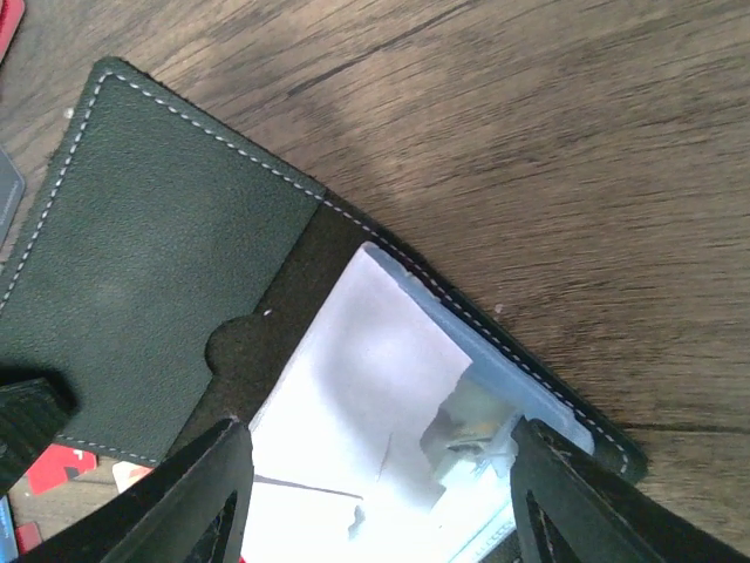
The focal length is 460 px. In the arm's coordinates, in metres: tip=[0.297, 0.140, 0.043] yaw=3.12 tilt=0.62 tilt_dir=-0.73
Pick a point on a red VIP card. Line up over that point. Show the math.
Red VIP card: pixel (61, 463)
Going straight down, the gripper lands at: (426, 411)
Offset right in the picture ≈ -0.185 m
Offset up in the picture ≈ -0.058 m
Picture right, in the arm's axes = (cos(yaw), sin(yaw)) = (cos(3.12), sin(3.12)) = (-1.000, 0.022)
Picture up, in the arm's axes = (-sin(yaw), cos(yaw)) = (-0.022, -1.000)
Move = offset right · picture right + offset up · picture up = -0.185 · (-1.000, 0.022) + (-0.058) · (-0.022, -1.000) = (0.186, 0.054) m
Goal = tip + move = (0.297, 0.140) + (0.186, 0.054) = (0.483, 0.194) m
Distance to move = √(0.186² + 0.054²) = 0.194 m
Lined up to begin with (within 0.02 m)? 0.194 ≥ 0.02, so no
